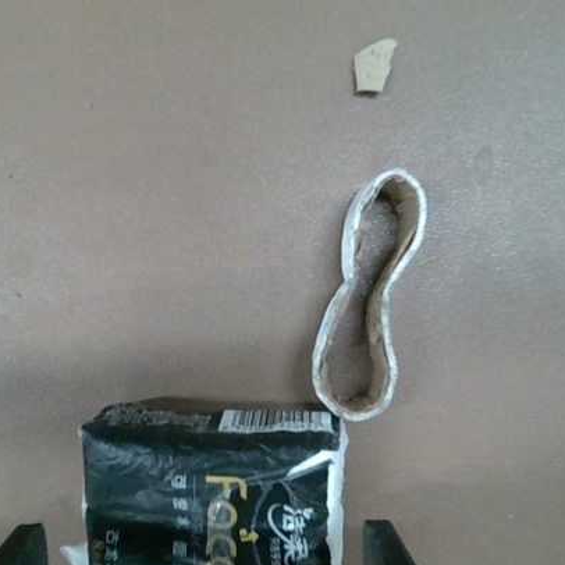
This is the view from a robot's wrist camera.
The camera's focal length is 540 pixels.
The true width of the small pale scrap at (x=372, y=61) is 1.0cm.
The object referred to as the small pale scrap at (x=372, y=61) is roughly 1.6cm long.
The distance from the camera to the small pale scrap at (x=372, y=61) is 16.3cm.
